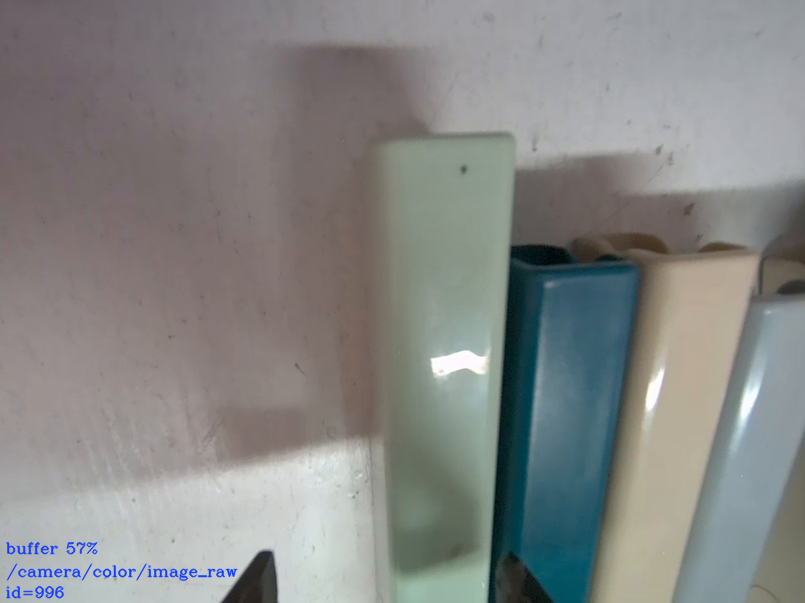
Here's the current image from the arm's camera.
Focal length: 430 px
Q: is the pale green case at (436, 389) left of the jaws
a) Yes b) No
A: b
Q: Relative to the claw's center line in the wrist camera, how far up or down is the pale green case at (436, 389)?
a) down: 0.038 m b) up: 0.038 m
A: b
